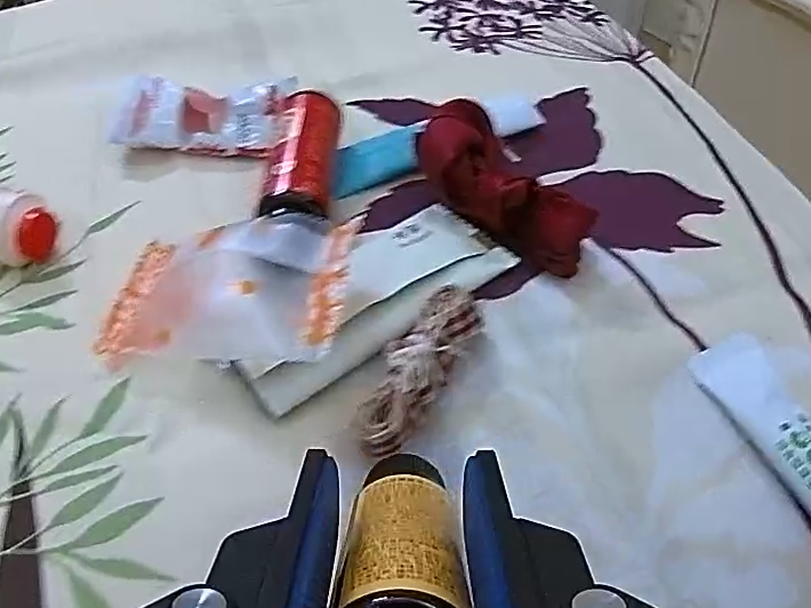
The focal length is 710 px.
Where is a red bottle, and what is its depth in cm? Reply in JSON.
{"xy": [305, 158], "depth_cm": 22.0}
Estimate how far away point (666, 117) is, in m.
0.28
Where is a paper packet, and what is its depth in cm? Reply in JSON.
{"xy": [402, 295], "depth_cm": 19.9}
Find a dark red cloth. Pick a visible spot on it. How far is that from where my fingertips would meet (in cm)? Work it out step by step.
Where the fingertips would meet: pixel (402, 483), depth: about 13.1 cm
Dark red cloth: pixel (499, 186), depth: about 21.8 cm
Forward = object depth - fingertip depth = 21.8 - 13.1 = 8.7 cm
Right of the fingertips: about 3.0 cm
Down from the fingertips: about -7.0 cm
Distance = sqrt(forward^2 + right^2 + down^2) = sqrt(8.7^2 + 3.0^2 + (-7.0)^2) = 11.6 cm
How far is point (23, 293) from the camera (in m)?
0.20
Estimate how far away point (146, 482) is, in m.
0.16
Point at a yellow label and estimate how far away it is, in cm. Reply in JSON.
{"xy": [402, 581], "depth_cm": 9.2}
